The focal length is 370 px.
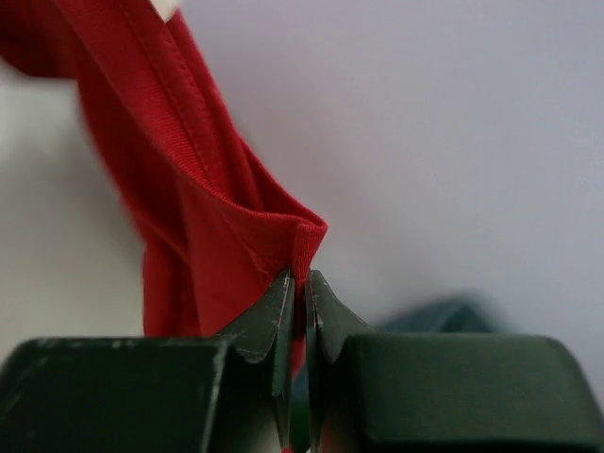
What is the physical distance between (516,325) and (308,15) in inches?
19.31

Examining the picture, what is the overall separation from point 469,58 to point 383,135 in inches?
5.02

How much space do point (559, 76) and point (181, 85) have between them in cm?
41.3

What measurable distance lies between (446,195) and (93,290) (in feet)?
1.55

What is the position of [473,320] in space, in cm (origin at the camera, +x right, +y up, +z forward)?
(23.0, -12.6, 48.7)

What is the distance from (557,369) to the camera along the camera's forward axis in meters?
0.03

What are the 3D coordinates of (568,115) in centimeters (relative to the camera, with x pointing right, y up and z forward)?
(29.1, 11.8, 39.5)

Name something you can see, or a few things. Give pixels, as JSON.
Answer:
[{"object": "t-shirt", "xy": [189, 208]}]

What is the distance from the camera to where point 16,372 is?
3.3 cm

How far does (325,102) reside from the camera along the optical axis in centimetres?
49.4

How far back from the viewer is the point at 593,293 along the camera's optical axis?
44.8cm

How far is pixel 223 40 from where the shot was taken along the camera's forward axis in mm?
518

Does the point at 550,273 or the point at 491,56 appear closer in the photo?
the point at 491,56

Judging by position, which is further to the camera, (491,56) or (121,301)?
(121,301)

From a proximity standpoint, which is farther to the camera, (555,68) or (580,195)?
(580,195)

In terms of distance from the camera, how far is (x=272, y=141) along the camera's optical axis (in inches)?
21.43

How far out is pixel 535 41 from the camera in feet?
1.26

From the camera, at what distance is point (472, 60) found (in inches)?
16.20
